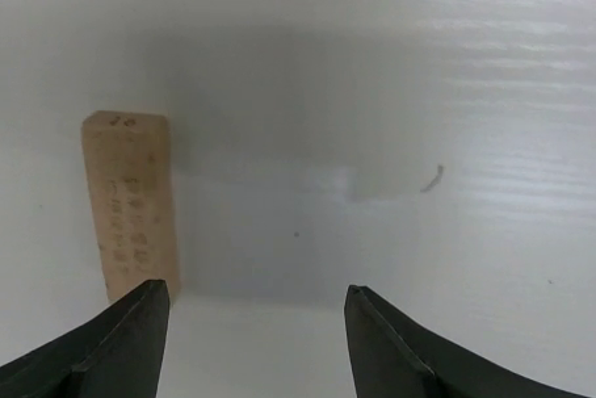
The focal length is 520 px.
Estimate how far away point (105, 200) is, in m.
0.170
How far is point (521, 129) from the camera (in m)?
0.152
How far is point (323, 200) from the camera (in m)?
0.175
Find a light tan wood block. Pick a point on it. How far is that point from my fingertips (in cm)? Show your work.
Where the fingertips would meet: at (251, 297), depth ≈ 14.9 cm
Light tan wood block: at (125, 146), depth ≈ 16.0 cm
Forward = object depth − fingertip depth = 16.0 − 14.9 = 1.1 cm
Right of the fingertips ≈ -4.0 cm
Down from the fingertips ≈ -4.5 cm
Distance = √(forward² + right² + down²) = √(1.1² + (-4.0)² + (-4.5)²) = 6.1 cm
